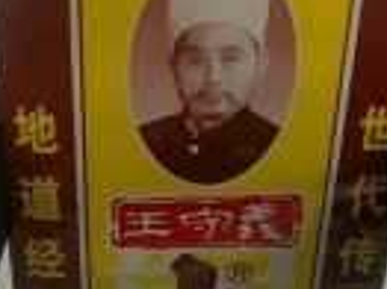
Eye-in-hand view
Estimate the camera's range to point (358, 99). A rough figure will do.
84 mm
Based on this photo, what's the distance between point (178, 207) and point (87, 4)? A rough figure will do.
31 mm
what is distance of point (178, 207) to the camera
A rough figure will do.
88 mm
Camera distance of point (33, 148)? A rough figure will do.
83 mm
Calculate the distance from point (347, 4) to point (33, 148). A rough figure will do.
43 mm
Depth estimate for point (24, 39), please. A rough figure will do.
76 mm
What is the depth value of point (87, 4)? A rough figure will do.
75 mm
